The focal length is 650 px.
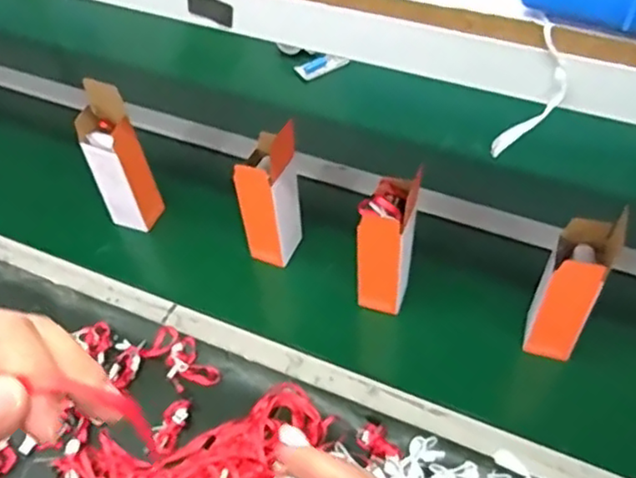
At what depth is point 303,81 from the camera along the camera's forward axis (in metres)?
1.285

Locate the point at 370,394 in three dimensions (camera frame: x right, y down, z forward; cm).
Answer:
(6.7, 19.9, 83.8)

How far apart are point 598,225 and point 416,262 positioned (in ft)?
0.895

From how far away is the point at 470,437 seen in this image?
2.580ft

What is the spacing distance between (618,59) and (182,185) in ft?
2.640

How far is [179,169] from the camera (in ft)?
3.627

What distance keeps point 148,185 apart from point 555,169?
68.4 cm

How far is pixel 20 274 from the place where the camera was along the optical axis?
3.300 ft

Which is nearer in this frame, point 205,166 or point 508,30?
point 508,30

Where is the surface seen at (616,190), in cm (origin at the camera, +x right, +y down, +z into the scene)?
(51.4, -8.3, 112.3)

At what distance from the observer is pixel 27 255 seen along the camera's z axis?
102.0 centimetres

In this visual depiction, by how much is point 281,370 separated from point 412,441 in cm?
19.5

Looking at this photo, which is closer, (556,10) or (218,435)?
(556,10)

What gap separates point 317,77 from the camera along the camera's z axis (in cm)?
127.5

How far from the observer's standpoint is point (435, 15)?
0.427m

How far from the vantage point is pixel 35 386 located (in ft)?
0.792

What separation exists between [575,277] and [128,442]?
0.565m

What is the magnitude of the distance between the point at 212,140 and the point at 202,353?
428 millimetres

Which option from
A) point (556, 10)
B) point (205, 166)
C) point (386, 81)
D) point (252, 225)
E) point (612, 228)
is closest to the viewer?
point (556, 10)

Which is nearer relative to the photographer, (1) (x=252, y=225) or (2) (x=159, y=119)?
(1) (x=252, y=225)

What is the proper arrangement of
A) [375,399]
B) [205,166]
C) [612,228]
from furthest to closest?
[205,166]
[375,399]
[612,228]

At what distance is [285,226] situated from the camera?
0.972 m

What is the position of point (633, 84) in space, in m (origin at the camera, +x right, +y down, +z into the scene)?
(0.193, -0.094, 0.399)
